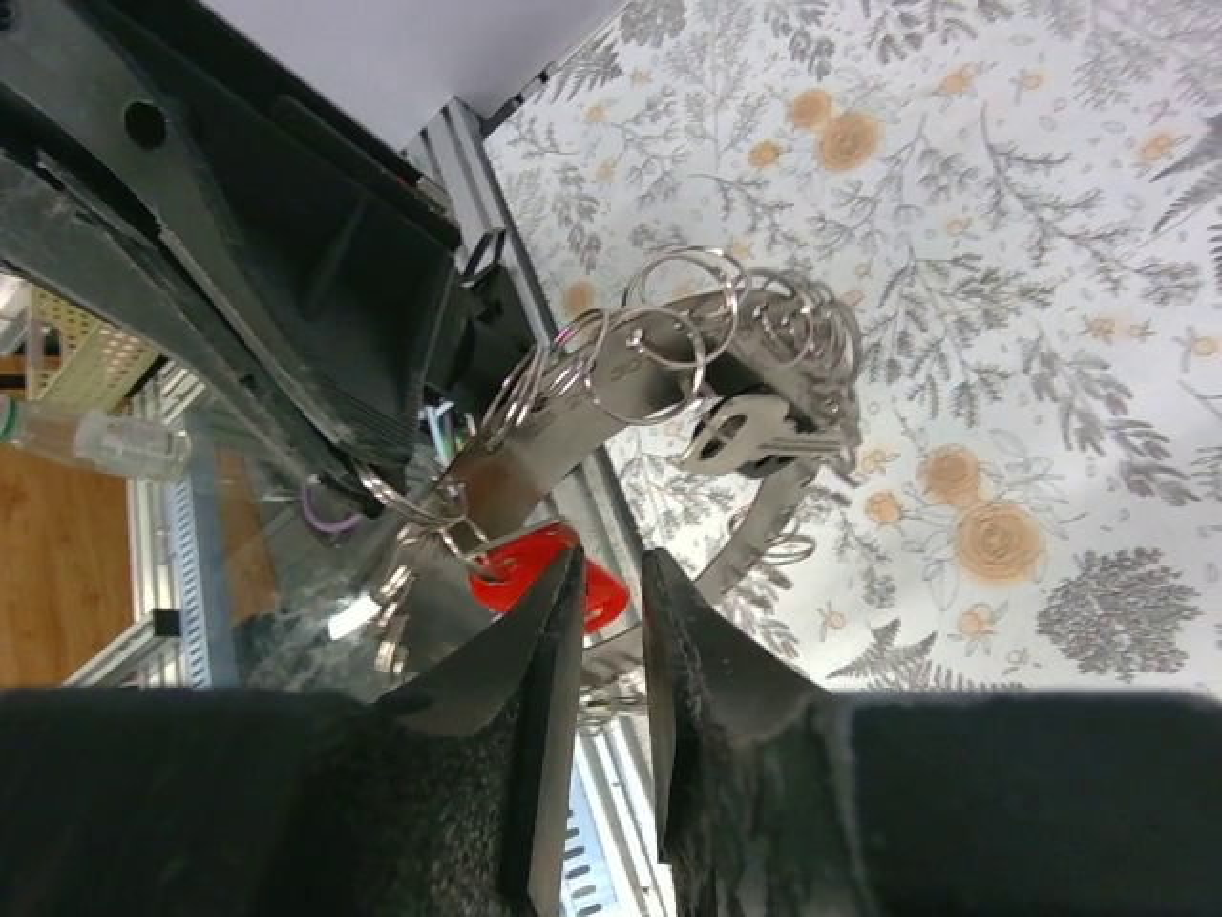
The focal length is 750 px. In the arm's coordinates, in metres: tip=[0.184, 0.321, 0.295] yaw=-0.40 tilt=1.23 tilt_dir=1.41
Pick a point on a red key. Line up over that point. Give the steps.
Red key: at (524, 558)
Going straight down, the gripper lands at: (923, 635)
Offset right in the picture ≈ -0.018 m
Offset up in the picture ≈ 0.001 m
Picture right, in the arm's axes = (cos(yaw), sin(yaw)) = (cos(-0.40), sin(-0.40)) = (0.921, -0.389)
Picture up, in the arm's axes = (-sin(yaw), cos(yaw)) = (0.389, 0.921)
Move = offset right · picture right + offset up · picture up = -0.018 · (0.921, -0.389) + 0.001 · (0.389, 0.921) = (-0.016, 0.008) m
Goal = tip + move = (0.184, 0.321) + (-0.016, 0.008) = (0.168, 0.329) m
Length of the move = √((-0.016)² + 0.008²) = 0.018 m
Lined up before the move (within 0.02 m)? 0.018 < 0.02, so yes
